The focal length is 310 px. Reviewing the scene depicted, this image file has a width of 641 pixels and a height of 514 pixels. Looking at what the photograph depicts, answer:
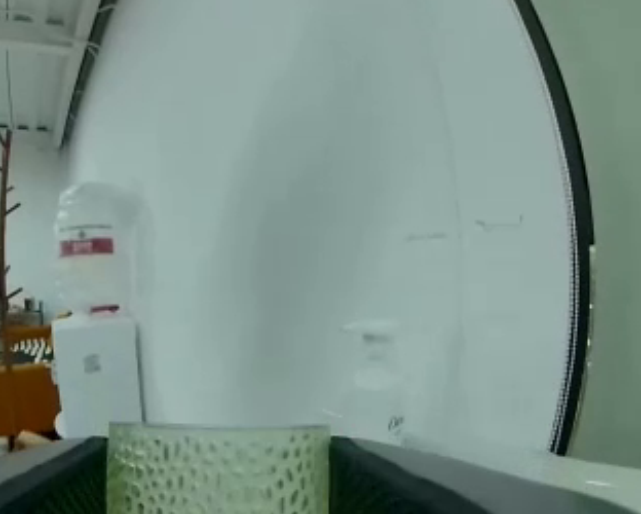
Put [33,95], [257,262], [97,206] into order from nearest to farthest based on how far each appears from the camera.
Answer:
[257,262] < [97,206] < [33,95]

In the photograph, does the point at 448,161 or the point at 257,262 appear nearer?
the point at 448,161

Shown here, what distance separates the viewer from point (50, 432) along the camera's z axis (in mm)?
1094

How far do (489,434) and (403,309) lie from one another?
0.147 m

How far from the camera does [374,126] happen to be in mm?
354

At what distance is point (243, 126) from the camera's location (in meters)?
0.515

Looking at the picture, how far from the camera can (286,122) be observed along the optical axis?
0.447 metres

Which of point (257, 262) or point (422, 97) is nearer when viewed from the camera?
point (422, 97)

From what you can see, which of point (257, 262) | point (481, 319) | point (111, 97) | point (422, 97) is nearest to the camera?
point (481, 319)

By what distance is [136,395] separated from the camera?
0.855 metres

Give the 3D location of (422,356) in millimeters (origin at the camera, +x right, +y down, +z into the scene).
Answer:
(106, 98, 313)

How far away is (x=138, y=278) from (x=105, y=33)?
6.213 feet

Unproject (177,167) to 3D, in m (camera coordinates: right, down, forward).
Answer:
(-0.340, -0.230, 0.696)

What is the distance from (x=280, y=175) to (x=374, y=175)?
15.7cm

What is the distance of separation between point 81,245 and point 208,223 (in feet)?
1.951

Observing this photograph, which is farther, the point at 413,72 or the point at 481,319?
the point at 413,72

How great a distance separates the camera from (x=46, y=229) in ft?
8.740

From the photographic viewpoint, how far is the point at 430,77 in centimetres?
30.9

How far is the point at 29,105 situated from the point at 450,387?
155.10 inches

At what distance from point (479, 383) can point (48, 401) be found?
190.5cm

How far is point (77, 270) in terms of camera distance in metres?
0.810

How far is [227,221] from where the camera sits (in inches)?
21.57

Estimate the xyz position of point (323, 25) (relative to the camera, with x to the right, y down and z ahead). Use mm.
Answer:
(22, -323, 396)
